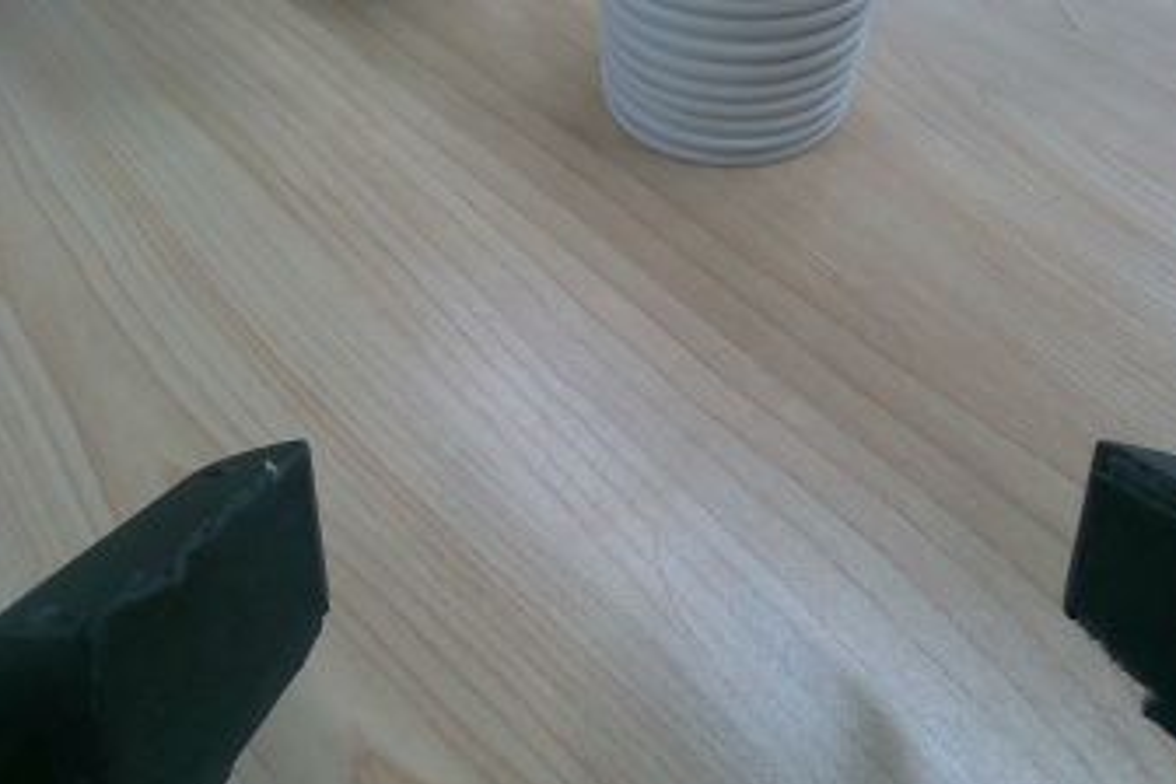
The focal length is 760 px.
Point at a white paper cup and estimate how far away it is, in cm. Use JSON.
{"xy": [726, 71], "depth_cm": 18.1}
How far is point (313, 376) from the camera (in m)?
0.171
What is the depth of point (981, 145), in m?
0.210
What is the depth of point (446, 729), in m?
0.130
